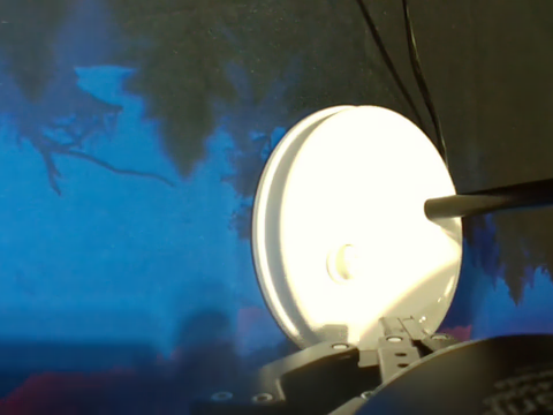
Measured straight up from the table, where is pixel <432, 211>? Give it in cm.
3.2
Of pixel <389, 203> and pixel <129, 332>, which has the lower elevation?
pixel <129, 332>
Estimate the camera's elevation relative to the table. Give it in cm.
21.7
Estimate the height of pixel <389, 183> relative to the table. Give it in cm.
2.5
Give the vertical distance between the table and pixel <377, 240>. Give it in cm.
2.6
